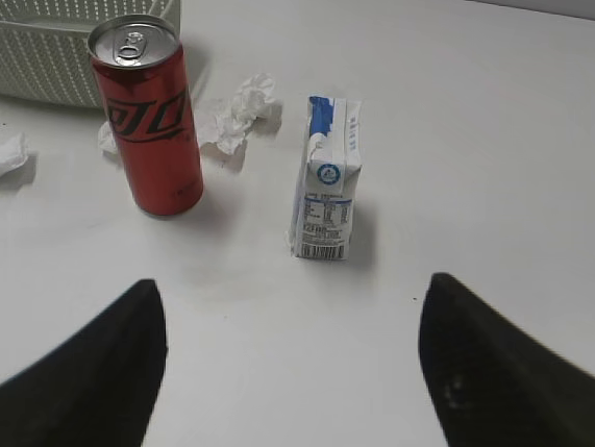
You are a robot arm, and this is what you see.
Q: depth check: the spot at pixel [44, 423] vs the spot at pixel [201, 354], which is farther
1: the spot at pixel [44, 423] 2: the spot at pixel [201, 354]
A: 2
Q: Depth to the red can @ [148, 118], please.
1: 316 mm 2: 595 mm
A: 1
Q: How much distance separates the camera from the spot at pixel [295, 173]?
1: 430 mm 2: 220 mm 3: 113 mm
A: 1
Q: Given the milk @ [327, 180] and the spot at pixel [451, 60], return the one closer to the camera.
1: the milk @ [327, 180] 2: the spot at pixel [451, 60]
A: 1
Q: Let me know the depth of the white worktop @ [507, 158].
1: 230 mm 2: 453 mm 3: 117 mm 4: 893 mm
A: 2
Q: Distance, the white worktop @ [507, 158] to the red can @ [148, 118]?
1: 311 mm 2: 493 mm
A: 1
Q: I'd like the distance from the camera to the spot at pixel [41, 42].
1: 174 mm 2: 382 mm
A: 2
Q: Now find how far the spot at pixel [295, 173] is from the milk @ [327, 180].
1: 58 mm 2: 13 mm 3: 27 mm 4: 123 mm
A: 4
